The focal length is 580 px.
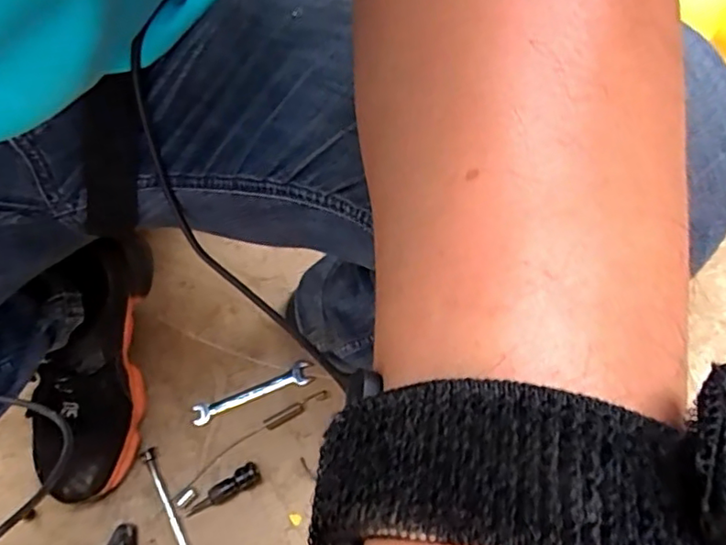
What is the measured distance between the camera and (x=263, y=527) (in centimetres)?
56.2

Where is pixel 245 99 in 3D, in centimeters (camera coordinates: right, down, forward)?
(-6.2, -9.1, 29.7)

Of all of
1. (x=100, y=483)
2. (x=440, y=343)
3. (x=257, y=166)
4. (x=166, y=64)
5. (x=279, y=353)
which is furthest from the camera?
(x=279, y=353)

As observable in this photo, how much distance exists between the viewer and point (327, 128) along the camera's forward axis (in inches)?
9.73

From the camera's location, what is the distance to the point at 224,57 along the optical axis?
12.15 inches

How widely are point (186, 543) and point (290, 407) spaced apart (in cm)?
15.7

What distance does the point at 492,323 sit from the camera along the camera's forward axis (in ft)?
0.27

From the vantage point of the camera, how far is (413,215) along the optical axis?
10.4 cm

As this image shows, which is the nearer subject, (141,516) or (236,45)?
(236,45)

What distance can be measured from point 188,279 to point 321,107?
1.528ft

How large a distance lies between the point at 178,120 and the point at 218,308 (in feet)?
1.15

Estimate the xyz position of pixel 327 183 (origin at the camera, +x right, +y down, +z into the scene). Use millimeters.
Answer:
(-16, -40, 257)

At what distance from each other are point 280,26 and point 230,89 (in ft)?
0.15

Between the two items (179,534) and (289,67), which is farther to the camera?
(179,534)

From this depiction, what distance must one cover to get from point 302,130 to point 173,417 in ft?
1.44

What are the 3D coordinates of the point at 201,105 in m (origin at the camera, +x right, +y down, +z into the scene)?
(-0.092, -0.095, 0.321)

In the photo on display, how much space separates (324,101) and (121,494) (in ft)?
1.63

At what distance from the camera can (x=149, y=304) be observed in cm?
66.5

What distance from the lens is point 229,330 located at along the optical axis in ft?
2.10

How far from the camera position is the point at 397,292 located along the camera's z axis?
0.328ft

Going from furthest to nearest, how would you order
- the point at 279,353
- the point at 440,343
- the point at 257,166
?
the point at 279,353 > the point at 257,166 > the point at 440,343

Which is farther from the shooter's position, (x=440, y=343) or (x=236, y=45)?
(x=236, y=45)

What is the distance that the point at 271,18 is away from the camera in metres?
0.29
